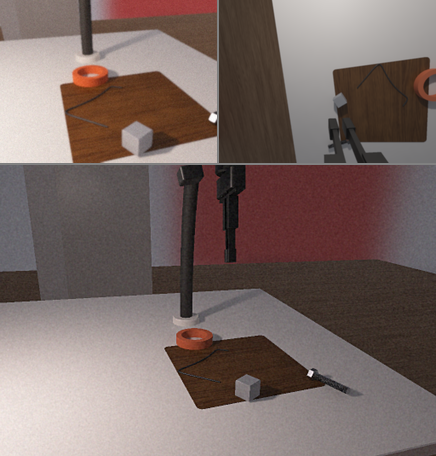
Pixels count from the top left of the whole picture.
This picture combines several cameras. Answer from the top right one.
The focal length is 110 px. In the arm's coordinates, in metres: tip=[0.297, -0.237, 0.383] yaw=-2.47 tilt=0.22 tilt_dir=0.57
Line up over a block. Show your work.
Block: pixel (339, 100)
Spot straight below the gripper: (342, 87)
Gap right in the picture ~ -0.009 m
Gap up in the picture ~ -0.043 m
Picture right, in the arm's axes = (cos(yaw), sin(yaw)) = (cos(-2.47), sin(-2.47)) = (-0.783, -0.622)
Picture up, in the arm's axes = (-sin(yaw), cos(yaw)) = (0.622, -0.783)
Move = gap right * picture right + gap up * picture up = -0.009 * (-0.783, -0.622) + (-0.043) * (0.622, -0.783) = (-0.020, 0.039) m
Goal = tip + move = (0.297, -0.237) + (-0.020, 0.039) = (0.277, -0.198) m
Length of the move = sqrt((-0.020)**2 + 0.039**2) = 0.044 m
Lined up before the move (within 0.02 m)? 0.044 >= 0.02, so no
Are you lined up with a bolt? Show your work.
Bolt: pixel (342, 142)
Spot straight below the gripper: (342, 87)
Gap right in the picture ~ 0.002 m
Gap up in the picture ~ -0.233 m
Picture right, in the arm's axes = (cos(yaw), sin(yaw)) = (cos(-2.47), sin(-2.47)) = (-0.783, -0.622)
Picture up, in the arm's axes = (-sin(yaw), cos(yaw)) = (0.622, -0.783)
Move = gap right * picture right + gap up * picture up = 0.002 * (-0.783, -0.622) + (-0.233) * (0.622, -0.783) = (-0.146, 0.181) m
Goal = tip + move = (0.297, -0.237) + (-0.146, 0.181) = (0.151, -0.056) m
Length of the move = sqrt((-0.146)**2 + 0.181**2) = 0.233 m
Lined up (within 0.02 m)? 0.233 >= 0.02, so no
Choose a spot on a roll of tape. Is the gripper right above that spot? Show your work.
Roll of tape: pixel (422, 79)
Spot straight below the gripper: (342, 87)
Gap right in the picture ~ 0.253 m
Gap up in the picture ~ 0.032 m
Picture right, in the arm's axes = (cos(yaw), sin(yaw)) = (cos(-2.47), sin(-2.47)) = (-0.783, -0.622)
Picture up, in the arm's axes = (-sin(yaw), cos(yaw)) = (0.622, -0.783)
Move = gap right * picture right + gap up * picture up = 0.253 * (-0.783, -0.622) + 0.032 * (0.622, -0.783) = (-0.178, -0.182) m
Goal = tip + move = (0.297, -0.237) + (-0.178, -0.182) = (0.119, -0.419) m
Length of the move = sqrt((-0.178)**2 + (-0.182)**2) = 0.255 m
Lined up (within 0.02 m)? 0.255 >= 0.02, so no
